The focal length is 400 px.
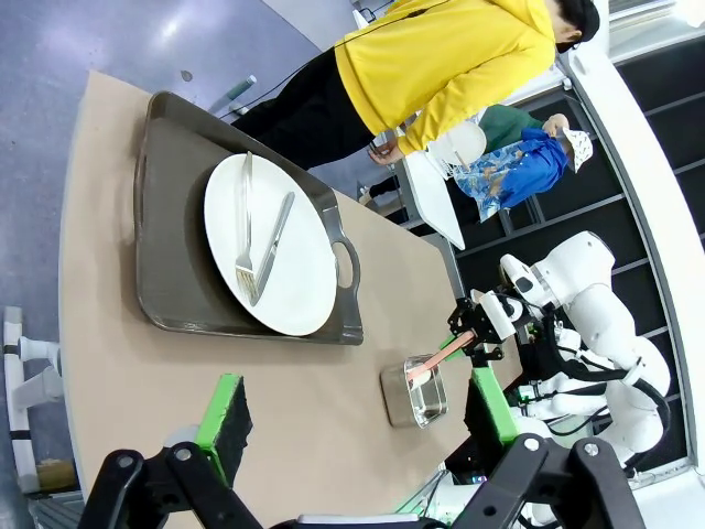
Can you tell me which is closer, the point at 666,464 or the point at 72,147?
the point at 72,147

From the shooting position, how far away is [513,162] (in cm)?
193.5

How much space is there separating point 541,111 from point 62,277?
186.52 inches

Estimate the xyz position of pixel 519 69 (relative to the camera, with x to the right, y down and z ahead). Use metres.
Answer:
(0.434, -0.516, 0.880)

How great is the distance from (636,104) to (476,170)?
3.027 meters

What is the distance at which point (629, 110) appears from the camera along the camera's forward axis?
11.101 feet

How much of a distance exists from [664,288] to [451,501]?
12.097 ft

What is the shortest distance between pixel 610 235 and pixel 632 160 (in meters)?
0.856

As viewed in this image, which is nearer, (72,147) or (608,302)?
(72,147)

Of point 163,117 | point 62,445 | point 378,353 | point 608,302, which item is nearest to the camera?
point 163,117

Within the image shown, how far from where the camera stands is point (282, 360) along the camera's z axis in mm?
487

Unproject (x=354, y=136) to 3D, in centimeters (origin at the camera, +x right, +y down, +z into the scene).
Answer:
(0.9, -39.2, 112.7)

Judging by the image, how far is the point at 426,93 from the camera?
0.990 m

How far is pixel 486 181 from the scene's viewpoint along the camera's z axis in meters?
2.055

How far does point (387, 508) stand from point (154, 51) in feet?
6.839

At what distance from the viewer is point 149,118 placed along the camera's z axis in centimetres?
38.8

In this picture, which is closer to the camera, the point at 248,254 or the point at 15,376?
the point at 248,254

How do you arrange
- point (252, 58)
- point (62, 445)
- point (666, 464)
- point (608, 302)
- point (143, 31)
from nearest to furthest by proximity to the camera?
point (608, 302) → point (62, 445) → point (143, 31) → point (252, 58) → point (666, 464)

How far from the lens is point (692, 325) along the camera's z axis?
293.6cm

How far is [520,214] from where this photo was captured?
420.1cm

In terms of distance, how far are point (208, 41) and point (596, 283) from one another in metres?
2.372

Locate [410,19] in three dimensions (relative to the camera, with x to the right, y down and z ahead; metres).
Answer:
(0.156, -0.660, 0.903)

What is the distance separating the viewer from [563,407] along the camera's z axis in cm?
179.5
